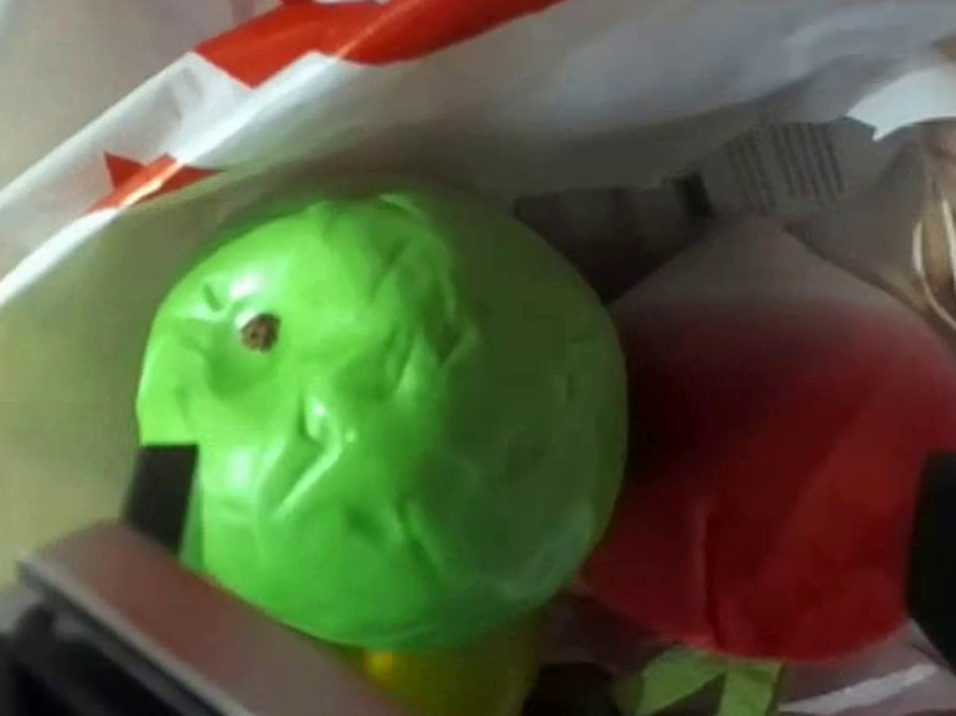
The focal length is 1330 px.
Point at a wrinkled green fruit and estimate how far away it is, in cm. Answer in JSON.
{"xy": [382, 351], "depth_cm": 18.3}
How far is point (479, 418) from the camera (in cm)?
18.5
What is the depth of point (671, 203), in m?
0.248
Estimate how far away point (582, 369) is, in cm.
19.7
